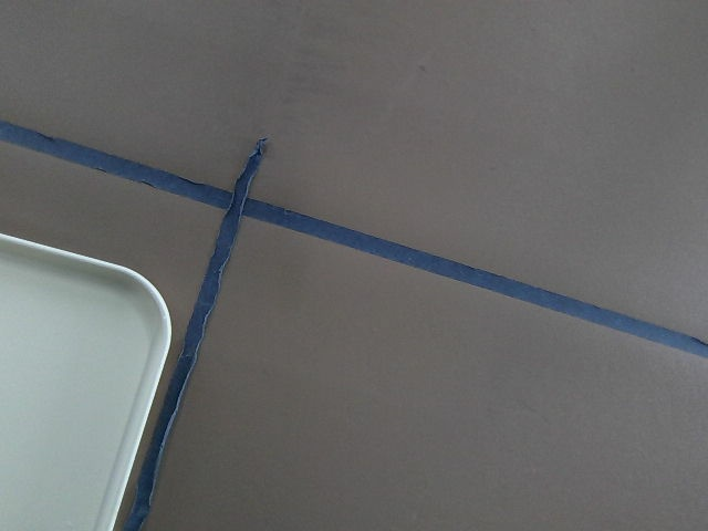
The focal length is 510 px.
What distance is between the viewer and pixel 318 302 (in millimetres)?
283

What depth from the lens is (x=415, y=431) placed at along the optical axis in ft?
0.936

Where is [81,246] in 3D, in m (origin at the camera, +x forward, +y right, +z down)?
(0.265, -0.141, -0.011)

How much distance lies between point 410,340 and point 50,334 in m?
0.187

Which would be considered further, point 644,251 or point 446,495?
point 644,251

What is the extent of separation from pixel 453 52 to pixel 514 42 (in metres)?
0.041

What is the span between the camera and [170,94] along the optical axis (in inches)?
11.00

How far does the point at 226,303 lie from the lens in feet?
0.900

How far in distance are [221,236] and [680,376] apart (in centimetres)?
28.7

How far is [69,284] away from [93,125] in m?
0.085

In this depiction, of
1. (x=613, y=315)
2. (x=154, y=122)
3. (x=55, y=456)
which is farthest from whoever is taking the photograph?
(x=613, y=315)

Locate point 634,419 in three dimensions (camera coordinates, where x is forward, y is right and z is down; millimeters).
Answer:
(308, 168, 91)

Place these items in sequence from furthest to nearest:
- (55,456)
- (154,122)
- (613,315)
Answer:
(613,315)
(154,122)
(55,456)

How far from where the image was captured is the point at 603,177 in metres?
0.318

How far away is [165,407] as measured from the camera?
0.264m

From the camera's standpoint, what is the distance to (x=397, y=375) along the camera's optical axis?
286mm

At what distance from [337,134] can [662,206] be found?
0.209 meters

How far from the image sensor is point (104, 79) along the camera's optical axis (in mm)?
274

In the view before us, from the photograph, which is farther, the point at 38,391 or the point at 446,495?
the point at 446,495

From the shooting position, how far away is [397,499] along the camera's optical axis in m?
0.280

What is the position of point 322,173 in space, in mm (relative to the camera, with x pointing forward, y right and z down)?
(289, -18, -54)

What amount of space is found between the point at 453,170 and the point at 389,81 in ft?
0.210
